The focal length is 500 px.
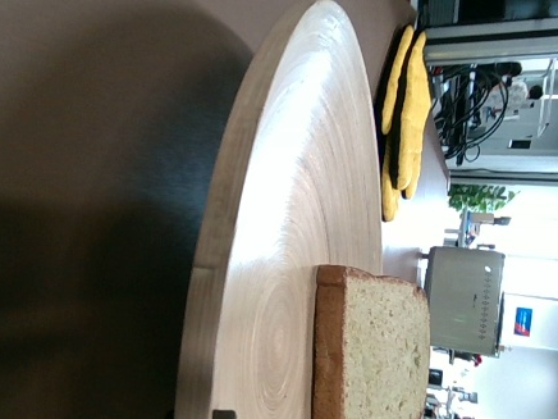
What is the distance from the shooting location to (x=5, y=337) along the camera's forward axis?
11.9cm

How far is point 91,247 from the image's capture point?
148mm

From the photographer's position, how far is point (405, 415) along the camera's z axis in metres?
0.34

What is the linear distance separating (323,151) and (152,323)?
0.424ft

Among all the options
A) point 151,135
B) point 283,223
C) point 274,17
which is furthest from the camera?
point 274,17

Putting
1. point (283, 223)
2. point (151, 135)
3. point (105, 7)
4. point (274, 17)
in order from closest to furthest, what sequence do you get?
point (105, 7) → point (151, 135) → point (283, 223) → point (274, 17)

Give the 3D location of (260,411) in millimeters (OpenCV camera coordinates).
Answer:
(-8, 87, 207)

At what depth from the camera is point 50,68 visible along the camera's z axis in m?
0.13

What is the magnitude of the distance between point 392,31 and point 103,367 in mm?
549

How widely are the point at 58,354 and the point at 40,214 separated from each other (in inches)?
1.64

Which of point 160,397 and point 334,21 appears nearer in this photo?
point 160,397

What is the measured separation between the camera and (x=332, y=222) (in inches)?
11.41

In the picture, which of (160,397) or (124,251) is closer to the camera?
(124,251)

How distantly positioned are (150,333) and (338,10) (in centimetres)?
15.9

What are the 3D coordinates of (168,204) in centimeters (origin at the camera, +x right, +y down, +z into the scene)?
(-4.3, -0.2, 18.8)

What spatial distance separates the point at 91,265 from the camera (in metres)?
0.15

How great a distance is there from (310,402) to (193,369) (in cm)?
18.9

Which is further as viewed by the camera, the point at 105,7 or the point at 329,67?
the point at 329,67

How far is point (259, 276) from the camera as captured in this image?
20.7 cm

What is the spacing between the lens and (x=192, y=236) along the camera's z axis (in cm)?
20.6

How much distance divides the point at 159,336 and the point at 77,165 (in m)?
0.08

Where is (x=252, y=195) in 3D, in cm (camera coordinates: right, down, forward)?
(-1.1, -0.5, 19.8)

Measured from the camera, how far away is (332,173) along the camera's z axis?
10.93 inches
